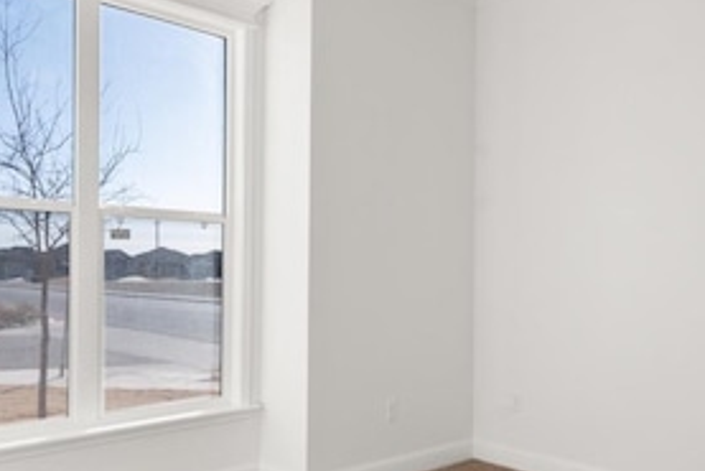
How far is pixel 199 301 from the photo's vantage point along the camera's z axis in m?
3.78

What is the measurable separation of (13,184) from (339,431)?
6.13ft

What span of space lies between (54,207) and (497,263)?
2.40m

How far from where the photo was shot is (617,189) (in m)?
3.79

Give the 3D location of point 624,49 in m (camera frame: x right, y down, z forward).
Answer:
(1.39, -0.94, 3.78)

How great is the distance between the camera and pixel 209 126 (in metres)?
3.84

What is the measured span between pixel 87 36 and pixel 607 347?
9.53 ft

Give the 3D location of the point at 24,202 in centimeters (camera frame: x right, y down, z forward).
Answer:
(-136, -13, 319)

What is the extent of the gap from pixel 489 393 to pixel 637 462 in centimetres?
97

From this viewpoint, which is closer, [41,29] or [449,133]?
[41,29]

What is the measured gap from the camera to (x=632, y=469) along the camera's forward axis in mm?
3631

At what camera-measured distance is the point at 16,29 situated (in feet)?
10.7

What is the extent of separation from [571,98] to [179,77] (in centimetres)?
204

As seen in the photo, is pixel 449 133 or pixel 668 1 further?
pixel 449 133

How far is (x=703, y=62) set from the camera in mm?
3462

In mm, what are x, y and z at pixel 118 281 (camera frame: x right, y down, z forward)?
(-1060, 217, 3455)

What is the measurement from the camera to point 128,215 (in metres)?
3.49

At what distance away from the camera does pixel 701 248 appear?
3.42 meters

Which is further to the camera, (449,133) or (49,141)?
(449,133)

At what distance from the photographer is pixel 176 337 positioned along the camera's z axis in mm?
3684

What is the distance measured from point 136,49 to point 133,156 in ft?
1.65
